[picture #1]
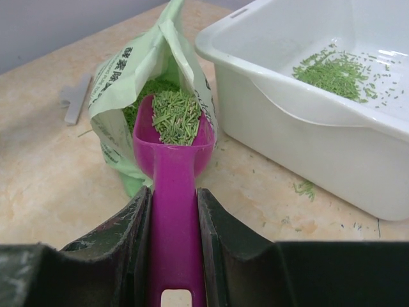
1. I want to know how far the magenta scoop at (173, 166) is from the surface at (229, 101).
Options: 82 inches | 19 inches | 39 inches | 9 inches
9 inches
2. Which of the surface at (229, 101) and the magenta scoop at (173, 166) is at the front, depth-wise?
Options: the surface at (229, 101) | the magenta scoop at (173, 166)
the magenta scoop at (173, 166)
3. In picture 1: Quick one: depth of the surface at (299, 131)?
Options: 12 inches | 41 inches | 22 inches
12 inches
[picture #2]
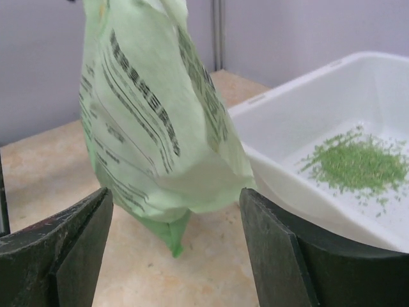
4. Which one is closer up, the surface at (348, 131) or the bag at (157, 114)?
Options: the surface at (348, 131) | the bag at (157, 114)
the bag at (157, 114)
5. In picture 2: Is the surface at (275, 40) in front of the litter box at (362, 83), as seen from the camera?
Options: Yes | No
No
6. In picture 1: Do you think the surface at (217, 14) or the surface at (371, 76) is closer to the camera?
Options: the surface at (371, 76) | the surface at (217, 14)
the surface at (371, 76)
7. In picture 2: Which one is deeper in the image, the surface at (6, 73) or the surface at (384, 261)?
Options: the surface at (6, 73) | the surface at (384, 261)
the surface at (6, 73)
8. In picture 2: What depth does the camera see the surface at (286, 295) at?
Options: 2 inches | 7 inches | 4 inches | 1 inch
4 inches
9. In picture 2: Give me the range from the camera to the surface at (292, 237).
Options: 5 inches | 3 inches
3 inches
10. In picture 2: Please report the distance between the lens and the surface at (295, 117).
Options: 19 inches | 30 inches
19 inches
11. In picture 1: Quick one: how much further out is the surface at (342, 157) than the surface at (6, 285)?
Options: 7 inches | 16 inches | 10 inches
10 inches
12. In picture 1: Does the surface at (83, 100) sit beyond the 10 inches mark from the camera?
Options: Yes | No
Yes
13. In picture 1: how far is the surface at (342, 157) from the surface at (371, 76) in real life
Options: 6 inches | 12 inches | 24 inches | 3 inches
12 inches
